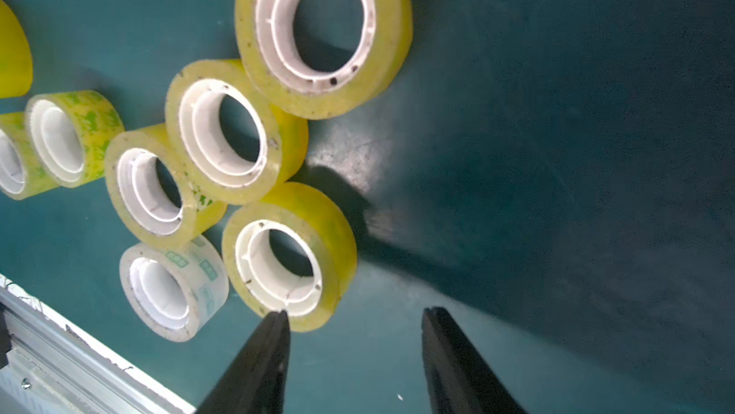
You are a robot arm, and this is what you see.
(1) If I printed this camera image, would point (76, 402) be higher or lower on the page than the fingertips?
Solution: Lower.
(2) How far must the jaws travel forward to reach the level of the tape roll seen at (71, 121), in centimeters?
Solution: 5.9 cm.
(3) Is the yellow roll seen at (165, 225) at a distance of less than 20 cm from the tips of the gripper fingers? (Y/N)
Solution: Y.
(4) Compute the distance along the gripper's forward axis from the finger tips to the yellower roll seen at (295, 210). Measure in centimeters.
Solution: 2.2 cm.
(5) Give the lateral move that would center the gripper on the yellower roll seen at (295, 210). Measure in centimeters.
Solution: Left 1.8 cm.
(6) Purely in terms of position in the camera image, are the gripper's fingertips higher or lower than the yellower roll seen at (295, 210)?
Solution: Lower.
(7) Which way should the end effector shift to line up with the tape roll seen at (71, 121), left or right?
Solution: Left.
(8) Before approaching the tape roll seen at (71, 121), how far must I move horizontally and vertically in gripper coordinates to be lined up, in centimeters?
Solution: Left 11.7 cm, up 4.6 cm.
